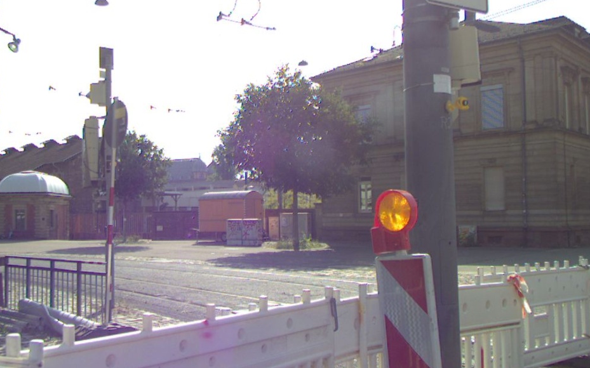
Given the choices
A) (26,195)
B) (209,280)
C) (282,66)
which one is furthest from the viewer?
(26,195)

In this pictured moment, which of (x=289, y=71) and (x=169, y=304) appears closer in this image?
(x=169, y=304)

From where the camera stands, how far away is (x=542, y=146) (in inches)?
1243

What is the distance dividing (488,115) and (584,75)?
5.85 meters

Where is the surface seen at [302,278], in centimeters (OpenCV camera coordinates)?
(16, 267, 1876)

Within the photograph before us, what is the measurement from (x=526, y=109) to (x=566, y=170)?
329cm

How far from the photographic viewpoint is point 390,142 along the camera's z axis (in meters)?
36.2

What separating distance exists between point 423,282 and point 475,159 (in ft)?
57.6

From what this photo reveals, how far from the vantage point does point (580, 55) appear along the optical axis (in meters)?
34.4

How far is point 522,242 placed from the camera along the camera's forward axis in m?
31.9

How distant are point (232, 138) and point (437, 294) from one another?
18.3 metres

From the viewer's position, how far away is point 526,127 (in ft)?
105

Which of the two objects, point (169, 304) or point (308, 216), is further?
point (308, 216)

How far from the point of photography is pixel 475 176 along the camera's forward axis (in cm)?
3339

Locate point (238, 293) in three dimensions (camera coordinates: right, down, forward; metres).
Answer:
(-1.33, 2.43, 14.52)

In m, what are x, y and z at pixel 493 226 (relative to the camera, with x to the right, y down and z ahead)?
(9.51, 2.03, 32.78)

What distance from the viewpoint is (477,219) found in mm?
33244

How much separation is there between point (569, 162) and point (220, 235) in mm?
18852

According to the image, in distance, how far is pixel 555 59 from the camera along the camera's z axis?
31501 millimetres

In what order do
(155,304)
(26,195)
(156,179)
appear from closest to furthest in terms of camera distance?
(155,304), (156,179), (26,195)

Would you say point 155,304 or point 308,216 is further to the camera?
point 308,216

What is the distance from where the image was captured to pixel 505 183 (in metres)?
32.8

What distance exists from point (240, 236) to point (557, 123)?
644 inches
